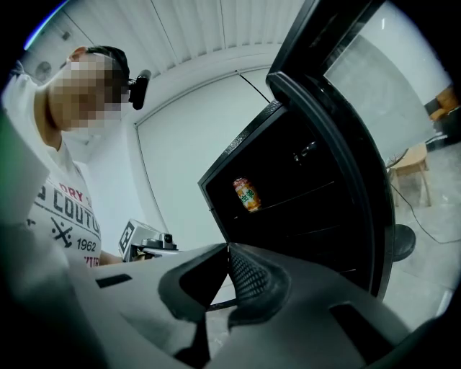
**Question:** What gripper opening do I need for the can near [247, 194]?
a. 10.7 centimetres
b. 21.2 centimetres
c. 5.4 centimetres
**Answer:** c

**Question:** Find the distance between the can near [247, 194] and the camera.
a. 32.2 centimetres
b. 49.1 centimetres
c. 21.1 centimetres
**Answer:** a

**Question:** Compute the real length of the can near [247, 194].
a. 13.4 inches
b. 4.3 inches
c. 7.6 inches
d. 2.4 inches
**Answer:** b

